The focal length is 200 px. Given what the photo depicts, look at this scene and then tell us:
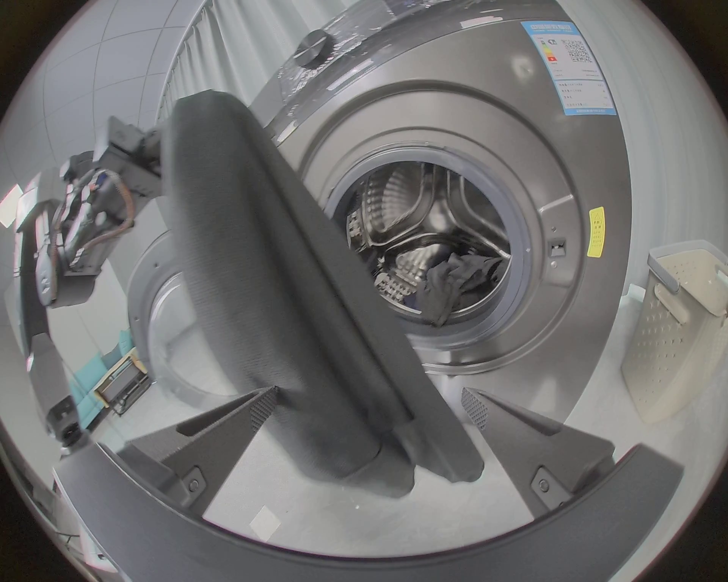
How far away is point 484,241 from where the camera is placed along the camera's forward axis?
1.477ft

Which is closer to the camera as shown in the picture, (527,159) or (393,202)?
(527,159)

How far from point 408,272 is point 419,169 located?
315mm

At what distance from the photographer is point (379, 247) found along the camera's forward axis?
0.635m

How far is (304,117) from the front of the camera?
0.214 m

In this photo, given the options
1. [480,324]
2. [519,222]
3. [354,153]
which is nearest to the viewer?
[519,222]

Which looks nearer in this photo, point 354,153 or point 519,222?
point 519,222

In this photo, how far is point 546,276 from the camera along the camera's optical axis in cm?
18.4

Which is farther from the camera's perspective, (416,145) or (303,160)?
(303,160)

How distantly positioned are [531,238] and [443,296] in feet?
0.641

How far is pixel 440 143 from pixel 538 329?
0.272 metres

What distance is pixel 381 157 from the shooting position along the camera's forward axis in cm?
21.2

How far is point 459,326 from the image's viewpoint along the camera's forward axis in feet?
1.060

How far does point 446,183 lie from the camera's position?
41.8 cm

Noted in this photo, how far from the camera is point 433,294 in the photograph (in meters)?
0.362

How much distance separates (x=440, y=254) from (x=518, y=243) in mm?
371

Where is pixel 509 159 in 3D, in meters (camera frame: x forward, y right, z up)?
(0.149, 0.147, 0.134)

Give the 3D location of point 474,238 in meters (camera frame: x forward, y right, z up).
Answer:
(0.459, 0.282, 0.135)

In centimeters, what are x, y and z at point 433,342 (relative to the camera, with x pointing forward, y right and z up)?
(33.6, 12.3, -9.3)

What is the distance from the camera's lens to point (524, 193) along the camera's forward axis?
0.159 metres

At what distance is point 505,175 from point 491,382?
1.096ft

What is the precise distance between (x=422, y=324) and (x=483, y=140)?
319mm

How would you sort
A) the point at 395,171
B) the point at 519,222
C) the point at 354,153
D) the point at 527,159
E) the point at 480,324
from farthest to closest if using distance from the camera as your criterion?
the point at 395,171 > the point at 480,324 > the point at 354,153 > the point at 519,222 > the point at 527,159
